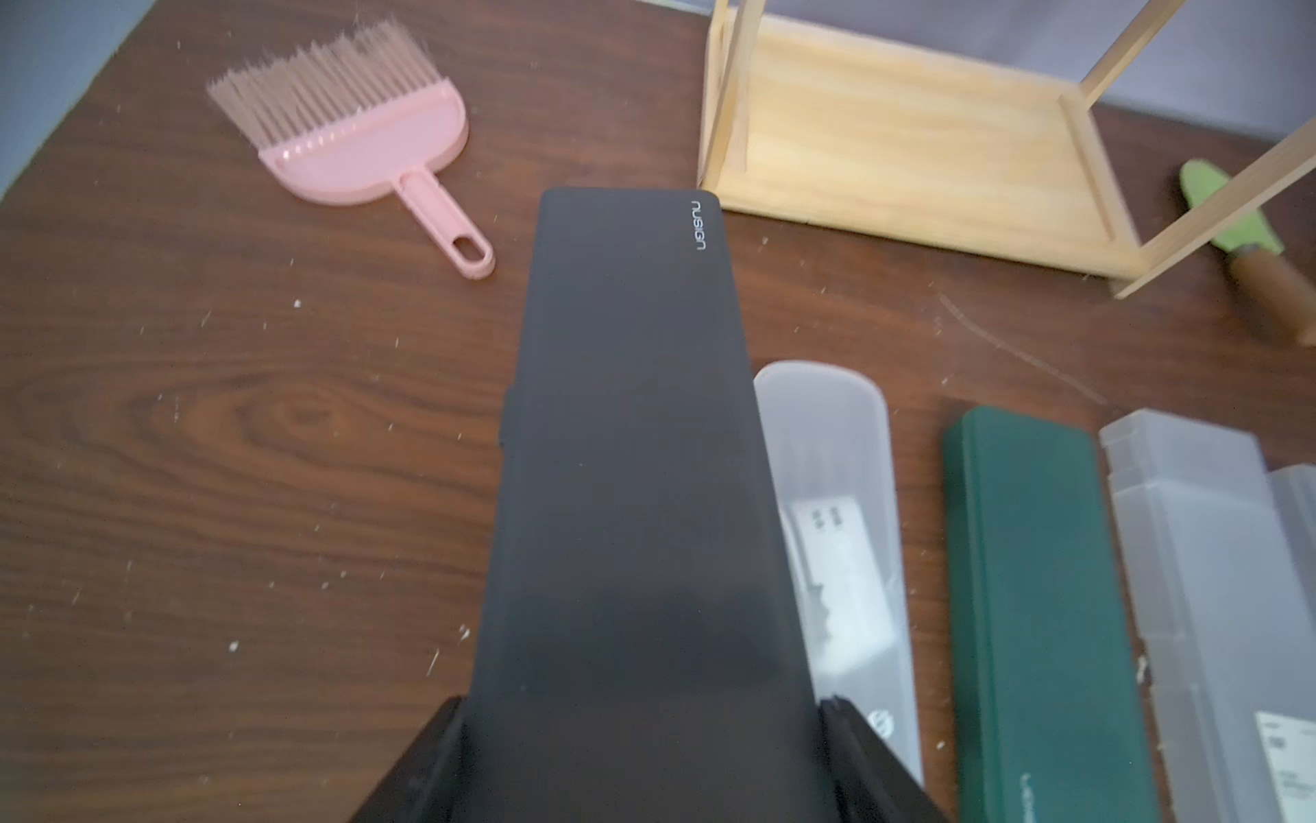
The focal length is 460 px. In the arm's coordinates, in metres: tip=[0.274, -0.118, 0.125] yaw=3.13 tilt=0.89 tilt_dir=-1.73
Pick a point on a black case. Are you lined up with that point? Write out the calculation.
Black case: pixel (626, 462)
Going straight down, the gripper lands at: (659, 702)
Offset right in the image ~ -0.009 m
Offset up in the image ~ 0.047 m
Image right, in the arm's axes = (cos(yaw), sin(yaw)) = (cos(3.13), sin(3.13)) = (-1.000, 0.012)
Image up, in the arm's axes = (-sin(yaw), cos(yaw)) = (-0.012, -1.000)
Move = offset right * image right + offset up * image up = -0.009 * (-1.000, 0.012) + 0.047 * (-0.012, -1.000) = (0.008, -0.047) m
Goal = tip + move = (0.274, -0.118) + (0.008, -0.047) = (0.282, -0.165) m
Length of the move = sqrt(0.008**2 + (-0.047)**2) = 0.048 m
Lined up (within 0.02 m)? 0.048 >= 0.02, so no
